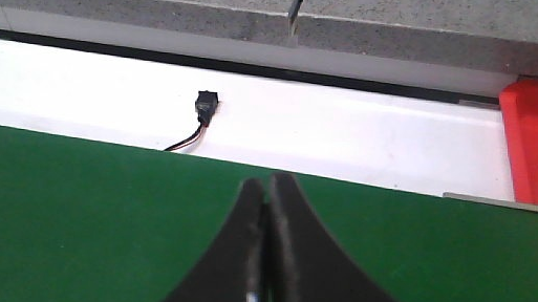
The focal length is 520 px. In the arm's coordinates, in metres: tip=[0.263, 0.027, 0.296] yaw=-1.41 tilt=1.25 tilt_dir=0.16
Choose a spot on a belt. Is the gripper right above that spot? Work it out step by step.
Belt: pixel (58, 203)
Spot straight below the gripper: below the picture
Gap right in the picture ≈ -0.155 m
Gap up in the picture ≈ 0.163 m
Picture right, in the arm's axes = (cos(yaw), sin(yaw)) = (cos(-1.41), sin(-1.41)) = (0.160, -0.987)
Picture up, in the arm's axes = (-sin(yaw), cos(yaw)) = (0.987, 0.160)
Move = gap right × picture right + gap up × picture up = -0.155 × (0.160, -0.987) + 0.163 × (0.987, 0.160) = (0.136, 0.179) m
New position = tip + move = (0.263, 0.027) + (0.136, 0.179) = (0.399, 0.206) m
Length of the move = √(0.136² + 0.179²) = 0.225 m
Lined up (within 0.02 m)? 0.225 ≥ 0.02, so no
